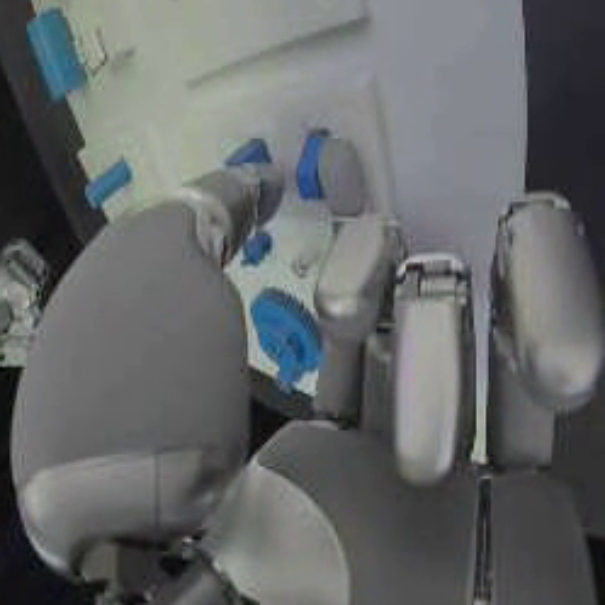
The camera's distance to the point at (x=273, y=295) comes out to 0.23 meters.
Measured from the camera, the point at (x=110, y=27) is 0.15 meters away.
Between the point at (x=504, y=171) and the point at (x=261, y=69), the more distant from the lens is the point at (x=261, y=69).
For the point at (x=266, y=25) versus the point at (x=414, y=205), the deeper object is the point at (x=414, y=205).
Looking through the camera, the point at (x=244, y=1) is about 0.11 meters away.
The vector from the point at (x=266, y=25) to the point at (x=273, y=295) has a length of 0.14 meters.
